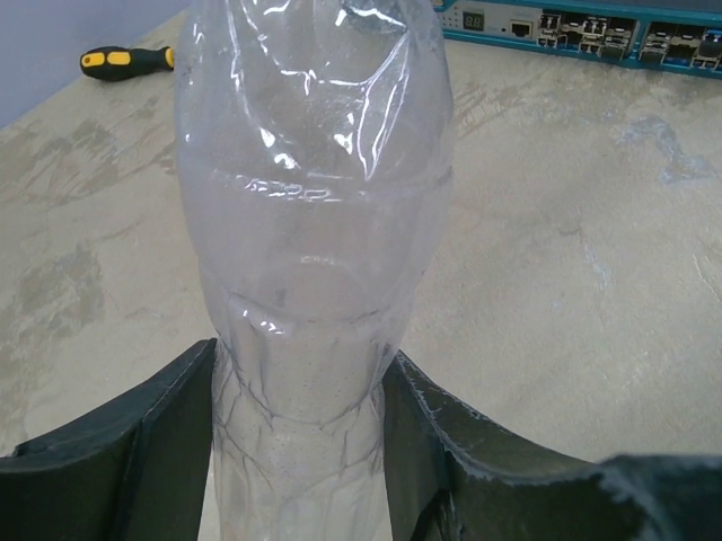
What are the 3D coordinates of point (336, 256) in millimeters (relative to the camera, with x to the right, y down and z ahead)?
(-7, -4, 130)

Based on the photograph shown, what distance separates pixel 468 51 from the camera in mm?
386

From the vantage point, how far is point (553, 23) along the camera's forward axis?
0.34 metres

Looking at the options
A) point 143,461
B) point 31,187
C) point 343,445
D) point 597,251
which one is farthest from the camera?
point 31,187

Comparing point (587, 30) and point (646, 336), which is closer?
point (646, 336)

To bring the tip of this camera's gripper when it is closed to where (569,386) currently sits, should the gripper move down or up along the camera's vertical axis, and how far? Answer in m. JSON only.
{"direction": "down", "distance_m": 0.036}

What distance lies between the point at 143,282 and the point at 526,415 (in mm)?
274

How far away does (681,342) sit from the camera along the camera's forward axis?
26.2cm

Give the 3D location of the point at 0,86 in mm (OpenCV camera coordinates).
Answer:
(-365, -187, 463)

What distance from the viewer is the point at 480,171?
33.4 cm

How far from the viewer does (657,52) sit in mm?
328

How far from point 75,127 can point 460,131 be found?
0.37 metres

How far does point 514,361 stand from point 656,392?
67mm

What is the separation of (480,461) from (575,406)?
0.710 ft

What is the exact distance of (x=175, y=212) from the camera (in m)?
0.38

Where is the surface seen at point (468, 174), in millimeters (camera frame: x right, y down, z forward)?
(72, -65, 335)

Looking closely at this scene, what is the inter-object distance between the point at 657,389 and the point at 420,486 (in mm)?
217

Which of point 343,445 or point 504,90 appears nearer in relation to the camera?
point 343,445

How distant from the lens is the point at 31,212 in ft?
1.36

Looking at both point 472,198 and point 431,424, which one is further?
point 472,198

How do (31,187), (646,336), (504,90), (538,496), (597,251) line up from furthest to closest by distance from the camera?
(31,187), (504,90), (597,251), (646,336), (538,496)

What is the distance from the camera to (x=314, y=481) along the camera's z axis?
0.450 ft

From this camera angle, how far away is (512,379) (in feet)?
0.89

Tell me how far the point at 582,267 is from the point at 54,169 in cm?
45.1

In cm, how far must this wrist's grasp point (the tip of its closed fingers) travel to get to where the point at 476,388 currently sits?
15.4

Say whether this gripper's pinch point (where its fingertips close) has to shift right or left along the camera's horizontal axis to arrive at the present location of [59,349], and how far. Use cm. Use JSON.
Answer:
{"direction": "left", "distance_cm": 20.4}

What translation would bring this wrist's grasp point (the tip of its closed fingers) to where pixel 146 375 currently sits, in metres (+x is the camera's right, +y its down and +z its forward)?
(-0.126, 0.046, 0.170)
